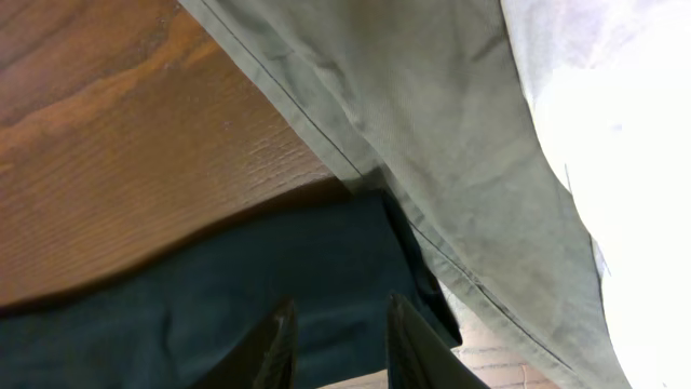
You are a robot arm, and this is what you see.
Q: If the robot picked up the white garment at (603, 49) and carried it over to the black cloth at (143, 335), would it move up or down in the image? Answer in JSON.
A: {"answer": "down"}
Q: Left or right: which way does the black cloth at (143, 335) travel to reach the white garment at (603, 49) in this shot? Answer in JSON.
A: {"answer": "right"}
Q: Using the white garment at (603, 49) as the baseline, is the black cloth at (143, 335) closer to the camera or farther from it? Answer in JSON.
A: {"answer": "farther"}
